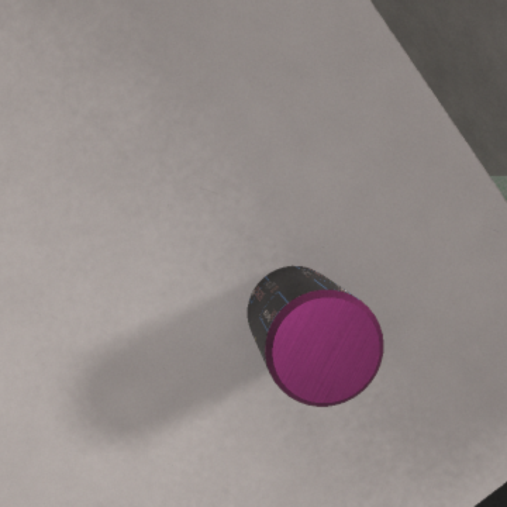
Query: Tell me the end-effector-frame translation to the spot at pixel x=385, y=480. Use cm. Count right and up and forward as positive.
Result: 13.9, -21.6, 35.2
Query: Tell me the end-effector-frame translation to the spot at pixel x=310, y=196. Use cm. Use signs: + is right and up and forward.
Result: 7.2, 2.1, 35.9
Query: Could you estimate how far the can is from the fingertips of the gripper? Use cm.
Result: 25.8
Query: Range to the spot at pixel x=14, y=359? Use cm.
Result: 44.4
